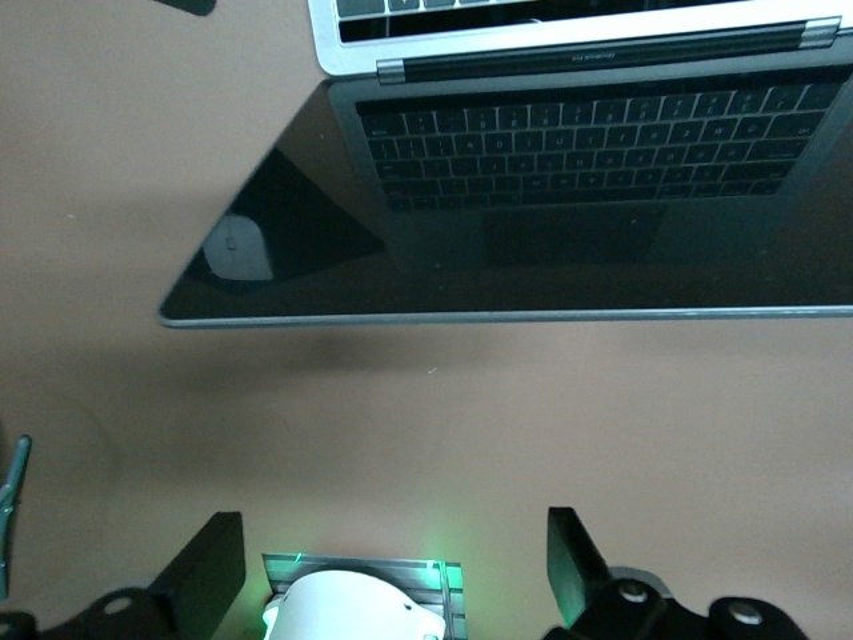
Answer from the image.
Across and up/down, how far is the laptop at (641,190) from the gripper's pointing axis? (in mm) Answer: 79 mm right; 106 mm up.
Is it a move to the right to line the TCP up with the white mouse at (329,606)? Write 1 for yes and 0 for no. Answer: 0
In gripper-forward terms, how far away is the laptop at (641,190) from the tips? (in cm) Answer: 1.3 cm.
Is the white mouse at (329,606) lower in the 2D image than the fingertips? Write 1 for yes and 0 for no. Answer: 1.
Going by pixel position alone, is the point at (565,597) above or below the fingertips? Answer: Below.
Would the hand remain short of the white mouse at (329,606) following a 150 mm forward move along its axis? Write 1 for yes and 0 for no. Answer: 1
